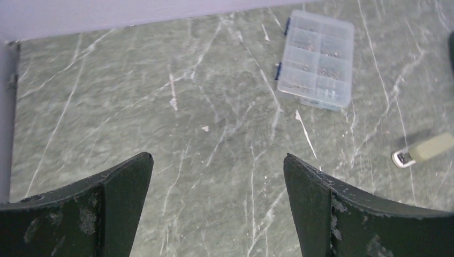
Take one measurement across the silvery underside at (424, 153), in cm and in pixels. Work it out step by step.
Actual size: about 3.1 cm
Edge pixels: (420, 142), (427, 160)
Size in pixels = sqrt((427 - 420)^2 + (160 - 142)^2) = 19 px
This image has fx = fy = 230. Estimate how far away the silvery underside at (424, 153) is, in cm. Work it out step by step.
Distance from the camera = focal length * actual size / size in pixels = 230 * 3.1 / 19 = 37.5 cm
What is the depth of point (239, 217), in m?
0.371
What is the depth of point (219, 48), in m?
0.492
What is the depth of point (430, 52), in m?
0.530
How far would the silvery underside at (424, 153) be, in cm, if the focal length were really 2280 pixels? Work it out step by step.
Distance from the camera = focal length * actual size / size in pixels = 2280 * 3.1 / 19 = 372.0 cm
